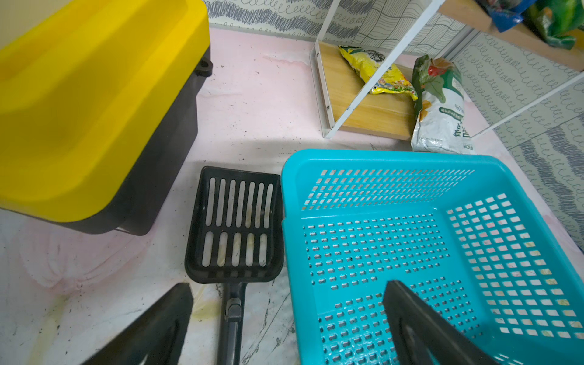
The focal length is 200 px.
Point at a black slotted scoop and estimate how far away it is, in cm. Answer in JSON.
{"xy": [236, 240], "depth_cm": 24.3}
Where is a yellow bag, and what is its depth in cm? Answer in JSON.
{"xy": [363, 60], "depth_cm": 37.2}
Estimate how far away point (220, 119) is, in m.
0.31
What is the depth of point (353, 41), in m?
0.53
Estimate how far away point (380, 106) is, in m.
0.38
